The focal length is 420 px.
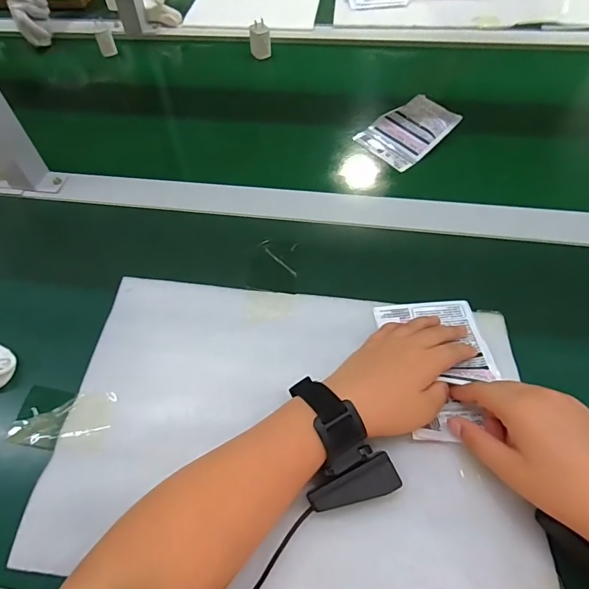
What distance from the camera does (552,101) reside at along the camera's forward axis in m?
1.420

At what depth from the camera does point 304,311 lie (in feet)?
1.449

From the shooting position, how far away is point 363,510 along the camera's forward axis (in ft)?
1.119

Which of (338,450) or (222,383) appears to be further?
(222,383)

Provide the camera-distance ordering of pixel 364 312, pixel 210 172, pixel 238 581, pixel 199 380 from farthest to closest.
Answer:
pixel 210 172 > pixel 364 312 > pixel 199 380 > pixel 238 581

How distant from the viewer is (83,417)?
38.4cm

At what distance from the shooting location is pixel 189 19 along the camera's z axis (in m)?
0.793

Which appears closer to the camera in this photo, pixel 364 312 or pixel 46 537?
pixel 46 537

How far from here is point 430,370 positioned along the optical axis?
0.372 m

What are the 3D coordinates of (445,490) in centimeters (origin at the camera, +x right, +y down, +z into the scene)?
(11.5, 15.1, 34.9)

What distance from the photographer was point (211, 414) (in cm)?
38.9

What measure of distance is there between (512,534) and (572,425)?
0.096 meters

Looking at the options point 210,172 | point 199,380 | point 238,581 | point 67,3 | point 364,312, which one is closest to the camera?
point 238,581

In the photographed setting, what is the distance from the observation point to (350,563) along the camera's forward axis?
0.327m

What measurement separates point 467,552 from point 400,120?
529 mm

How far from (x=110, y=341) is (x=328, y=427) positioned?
0.241 meters

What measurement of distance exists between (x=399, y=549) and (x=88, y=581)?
214mm

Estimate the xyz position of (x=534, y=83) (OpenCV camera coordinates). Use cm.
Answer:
(78.6, -70.0, 139.4)

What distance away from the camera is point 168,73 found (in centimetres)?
89.5

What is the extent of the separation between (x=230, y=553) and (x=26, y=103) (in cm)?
128.2

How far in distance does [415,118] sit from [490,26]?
1.125 feet

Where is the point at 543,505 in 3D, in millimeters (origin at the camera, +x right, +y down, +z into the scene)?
(165, 140, 306)

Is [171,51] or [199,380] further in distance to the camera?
[171,51]
